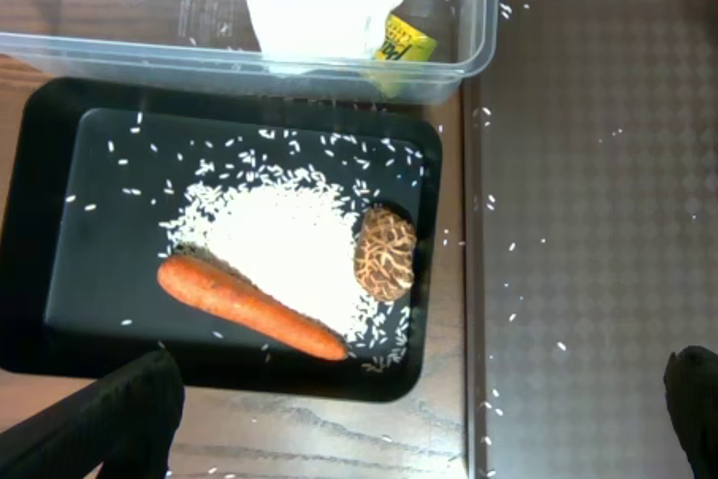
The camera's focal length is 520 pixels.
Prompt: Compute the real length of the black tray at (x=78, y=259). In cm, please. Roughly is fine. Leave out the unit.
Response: 28

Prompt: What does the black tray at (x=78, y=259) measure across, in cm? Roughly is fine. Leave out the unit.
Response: 20

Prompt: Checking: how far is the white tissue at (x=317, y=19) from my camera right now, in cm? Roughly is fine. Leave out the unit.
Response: 34

